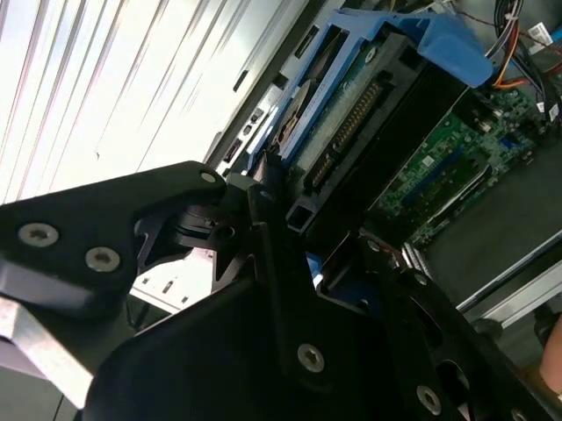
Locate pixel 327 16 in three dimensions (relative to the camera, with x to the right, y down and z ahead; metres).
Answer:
(0.036, -0.147, 0.263)

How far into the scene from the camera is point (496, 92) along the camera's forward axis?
0.424m

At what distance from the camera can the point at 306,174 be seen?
12.8cm

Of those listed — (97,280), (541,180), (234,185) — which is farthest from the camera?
(541,180)

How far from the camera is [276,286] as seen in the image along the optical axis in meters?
0.077

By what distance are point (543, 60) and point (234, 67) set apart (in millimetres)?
349

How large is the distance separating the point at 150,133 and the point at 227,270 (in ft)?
1.454

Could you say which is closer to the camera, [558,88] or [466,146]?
[558,88]

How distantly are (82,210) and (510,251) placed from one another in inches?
17.43

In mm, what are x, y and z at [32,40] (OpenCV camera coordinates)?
(-314, -214, 437)

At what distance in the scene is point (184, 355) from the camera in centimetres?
6.1

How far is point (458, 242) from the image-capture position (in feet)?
1.587

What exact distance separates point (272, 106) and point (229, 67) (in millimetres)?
183

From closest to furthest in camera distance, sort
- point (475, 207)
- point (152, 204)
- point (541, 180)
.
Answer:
point (152, 204)
point (541, 180)
point (475, 207)

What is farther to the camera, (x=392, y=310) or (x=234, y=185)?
(x=234, y=185)

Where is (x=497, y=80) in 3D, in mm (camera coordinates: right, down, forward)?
(245, -145, 387)

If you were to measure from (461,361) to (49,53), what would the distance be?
0.549 m

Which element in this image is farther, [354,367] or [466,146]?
[466,146]

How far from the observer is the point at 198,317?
69 millimetres

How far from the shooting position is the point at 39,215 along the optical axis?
2.74 inches

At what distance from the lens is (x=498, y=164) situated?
1.563ft

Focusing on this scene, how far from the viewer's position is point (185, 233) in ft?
0.345

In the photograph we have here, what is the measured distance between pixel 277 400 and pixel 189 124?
18.41 inches
